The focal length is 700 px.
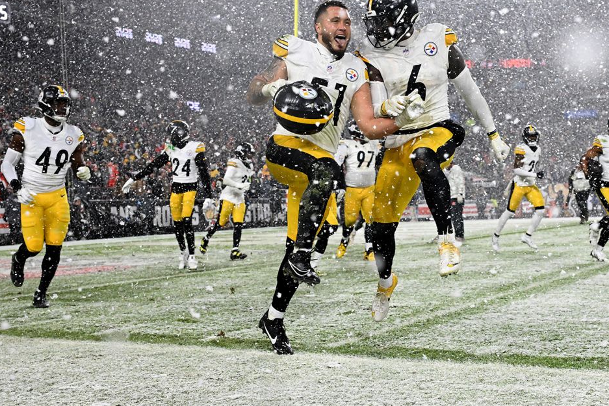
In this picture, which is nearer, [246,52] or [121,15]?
[121,15]

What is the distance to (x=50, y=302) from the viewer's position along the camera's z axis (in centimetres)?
717

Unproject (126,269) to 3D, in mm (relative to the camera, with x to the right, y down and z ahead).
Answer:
(-2632, 980, 10416)

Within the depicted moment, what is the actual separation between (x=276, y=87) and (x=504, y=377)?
2.30 meters

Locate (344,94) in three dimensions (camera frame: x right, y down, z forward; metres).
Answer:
(0.26, -0.72, 4.63)

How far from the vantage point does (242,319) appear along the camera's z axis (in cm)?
568

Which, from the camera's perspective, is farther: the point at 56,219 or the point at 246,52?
the point at 246,52

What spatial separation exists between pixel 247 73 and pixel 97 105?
24.2 feet

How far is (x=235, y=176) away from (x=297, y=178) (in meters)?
7.73

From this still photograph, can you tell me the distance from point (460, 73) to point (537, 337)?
6.19 ft

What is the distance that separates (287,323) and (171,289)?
9.08ft

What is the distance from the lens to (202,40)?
27.7 m

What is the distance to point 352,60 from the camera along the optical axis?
4.66 m

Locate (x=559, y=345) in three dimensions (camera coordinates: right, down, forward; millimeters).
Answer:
(1609, 903, 4364)

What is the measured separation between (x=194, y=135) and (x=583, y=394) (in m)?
25.1

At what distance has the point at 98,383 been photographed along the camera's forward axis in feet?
12.0

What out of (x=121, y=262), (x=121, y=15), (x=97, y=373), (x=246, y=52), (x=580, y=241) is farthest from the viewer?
(x=246, y=52)

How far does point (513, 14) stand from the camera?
128ft

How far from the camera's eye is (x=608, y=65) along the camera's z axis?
38.7 metres

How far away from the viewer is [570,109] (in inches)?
1554

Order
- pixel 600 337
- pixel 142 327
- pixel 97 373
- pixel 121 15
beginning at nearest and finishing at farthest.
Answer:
pixel 97 373 → pixel 600 337 → pixel 142 327 → pixel 121 15

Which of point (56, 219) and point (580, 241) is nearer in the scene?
point (56, 219)

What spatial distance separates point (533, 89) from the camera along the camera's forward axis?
1580 inches
